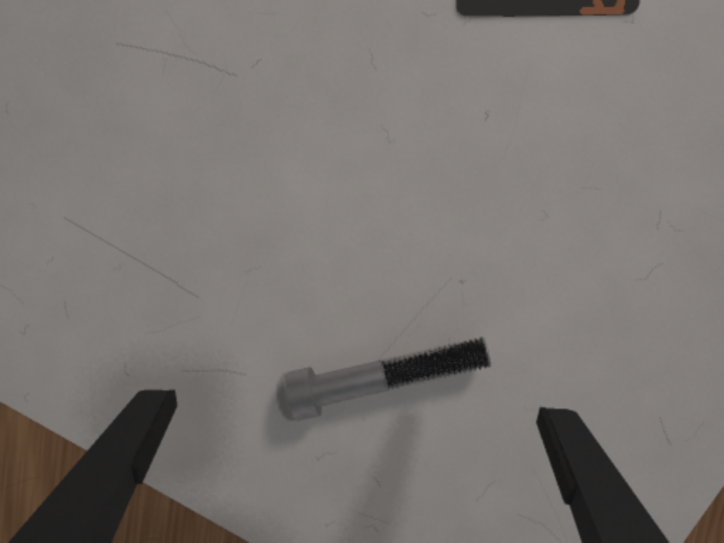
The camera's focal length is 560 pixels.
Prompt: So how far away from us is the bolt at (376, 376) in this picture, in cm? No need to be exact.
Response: 17 centimetres

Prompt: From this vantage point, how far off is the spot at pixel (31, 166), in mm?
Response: 176 millimetres

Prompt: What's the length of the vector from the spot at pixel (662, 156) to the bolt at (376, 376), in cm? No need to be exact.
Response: 11 centimetres

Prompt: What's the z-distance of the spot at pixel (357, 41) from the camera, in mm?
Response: 170 millimetres

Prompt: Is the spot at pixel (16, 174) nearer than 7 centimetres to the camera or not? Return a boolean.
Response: False

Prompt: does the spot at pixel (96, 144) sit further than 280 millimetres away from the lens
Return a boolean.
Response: False

